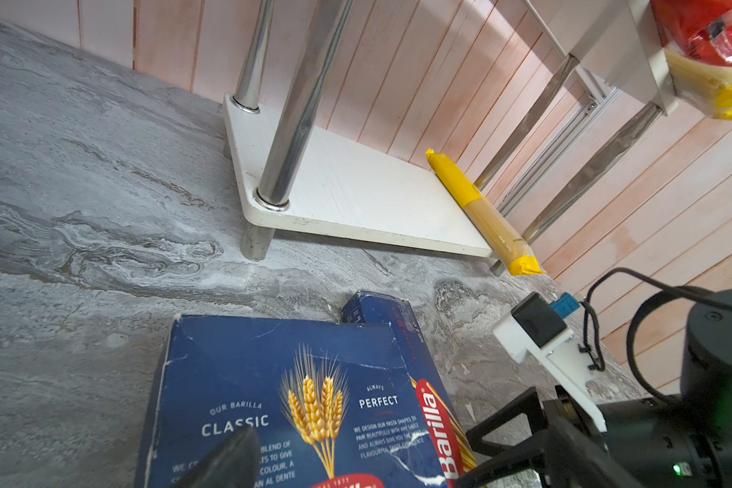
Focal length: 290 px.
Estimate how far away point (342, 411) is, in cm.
16.6
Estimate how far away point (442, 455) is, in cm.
21.6
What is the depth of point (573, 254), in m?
0.819
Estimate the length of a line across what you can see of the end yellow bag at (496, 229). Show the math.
Physical span ≈ 27.5 cm
Edge pixels: (440, 153), (530, 274)
Apparent span = √((530 - 440)² + (274 - 153)²) = 151 px
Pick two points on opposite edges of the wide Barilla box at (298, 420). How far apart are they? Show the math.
Physical span ≈ 20.1 cm
Edge pixels: (147, 416), (453, 425)
Apparent span = √((453 - 147)² + (425 - 416)²) = 306 px
